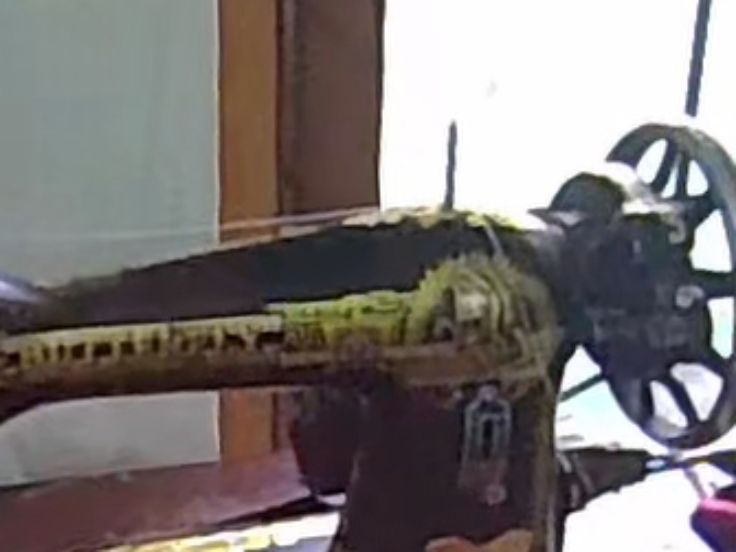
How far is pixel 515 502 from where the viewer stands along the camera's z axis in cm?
61.9

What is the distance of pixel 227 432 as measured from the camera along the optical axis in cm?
84.4

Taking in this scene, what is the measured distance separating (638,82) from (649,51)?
20 mm

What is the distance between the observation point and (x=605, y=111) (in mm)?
963

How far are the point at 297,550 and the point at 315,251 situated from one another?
192 mm

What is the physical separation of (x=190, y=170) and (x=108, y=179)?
41 mm

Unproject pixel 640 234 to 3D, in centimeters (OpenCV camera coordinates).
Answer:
(10.1, -1.6, 57.4)

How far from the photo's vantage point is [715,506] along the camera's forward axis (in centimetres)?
74.1

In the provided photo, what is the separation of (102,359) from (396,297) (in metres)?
0.107

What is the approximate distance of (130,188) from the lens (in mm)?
757

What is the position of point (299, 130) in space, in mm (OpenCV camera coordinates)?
(-37, -80, 867)

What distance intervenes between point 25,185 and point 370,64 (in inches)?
8.59

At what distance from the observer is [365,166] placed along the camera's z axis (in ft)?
2.939

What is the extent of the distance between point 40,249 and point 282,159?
0.169 m

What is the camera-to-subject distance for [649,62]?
932 millimetres

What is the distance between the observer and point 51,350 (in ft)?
1.765

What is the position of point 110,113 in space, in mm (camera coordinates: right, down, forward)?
(-122, -77, 748)

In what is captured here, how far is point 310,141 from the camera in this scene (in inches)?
34.48
